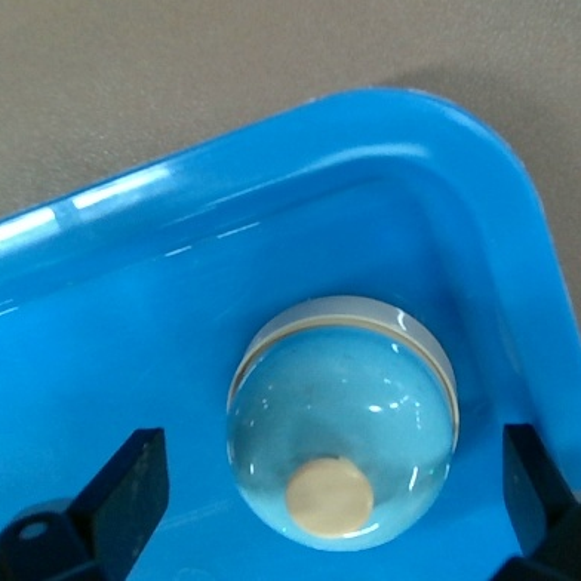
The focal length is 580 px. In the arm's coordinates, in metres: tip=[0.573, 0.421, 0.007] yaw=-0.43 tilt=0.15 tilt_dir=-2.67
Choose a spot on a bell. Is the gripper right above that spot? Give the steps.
Bell: at (341, 415)
Going straight down, the gripper lands at: (334, 436)
Gap right in the image ≈ 0.006 m
Gap up in the image ≈ 0.023 m
Image right, in the arm's axes = (cos(yaw), sin(yaw)) = (cos(-0.43), sin(-0.43)) = (0.909, -0.417)
Image up, in the arm's axes = (-sin(yaw), cos(yaw)) = (0.417, 0.909)
Move = gap right × image right + gap up × image up = 0.006 × (0.909, -0.417) + 0.023 × (0.417, 0.909) = (0.015, 0.018) m
Target = tip + move = (0.573, 0.421) + (0.015, 0.018) = (0.588, 0.439) m
Distance to move = √(0.015² + 0.018²) = 0.023 m
Lined up (within 0.02 m)? 0.023 ≥ 0.02, so no
